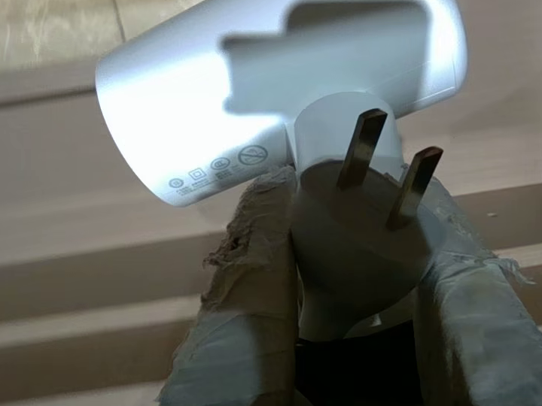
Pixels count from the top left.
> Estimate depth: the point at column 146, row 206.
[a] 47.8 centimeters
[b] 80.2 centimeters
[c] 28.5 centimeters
a
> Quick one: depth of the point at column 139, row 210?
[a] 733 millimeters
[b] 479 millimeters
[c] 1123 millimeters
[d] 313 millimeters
b
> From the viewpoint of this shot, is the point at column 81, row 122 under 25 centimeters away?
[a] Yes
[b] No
b
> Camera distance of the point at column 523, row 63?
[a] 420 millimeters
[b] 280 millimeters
a
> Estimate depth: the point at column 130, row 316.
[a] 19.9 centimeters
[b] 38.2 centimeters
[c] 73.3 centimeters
b
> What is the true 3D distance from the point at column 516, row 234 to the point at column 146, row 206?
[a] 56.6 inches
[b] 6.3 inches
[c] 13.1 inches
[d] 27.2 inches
c
